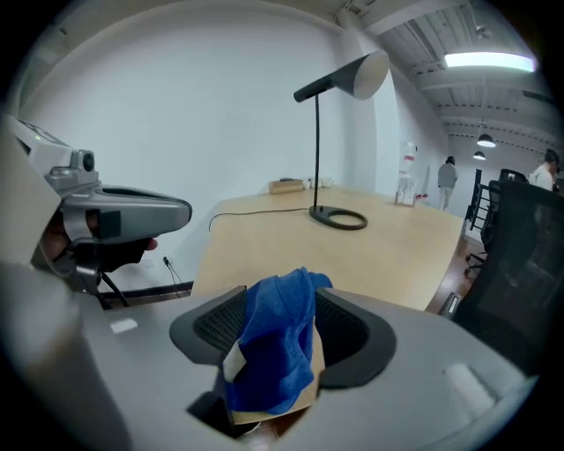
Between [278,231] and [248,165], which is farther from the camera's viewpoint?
[248,165]

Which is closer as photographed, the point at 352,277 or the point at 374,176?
the point at 352,277

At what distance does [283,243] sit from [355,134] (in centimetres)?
138.1

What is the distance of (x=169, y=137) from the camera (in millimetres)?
646

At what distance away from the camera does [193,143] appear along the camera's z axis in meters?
0.720

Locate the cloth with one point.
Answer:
(278, 343)

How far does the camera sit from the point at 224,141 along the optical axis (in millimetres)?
785

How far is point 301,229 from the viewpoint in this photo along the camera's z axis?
0.375m

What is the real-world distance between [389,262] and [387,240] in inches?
3.55

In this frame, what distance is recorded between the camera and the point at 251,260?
0.261 metres

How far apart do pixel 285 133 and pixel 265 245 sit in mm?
941

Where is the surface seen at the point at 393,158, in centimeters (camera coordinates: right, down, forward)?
(117.6, -65.8, 105.7)

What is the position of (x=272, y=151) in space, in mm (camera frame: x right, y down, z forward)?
(-56, -523, 921)

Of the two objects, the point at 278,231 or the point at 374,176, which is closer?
the point at 278,231

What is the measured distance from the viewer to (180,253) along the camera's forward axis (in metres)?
0.908

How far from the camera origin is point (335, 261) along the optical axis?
238 millimetres

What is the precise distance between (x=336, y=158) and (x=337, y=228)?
1.043 metres

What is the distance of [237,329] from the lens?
91mm
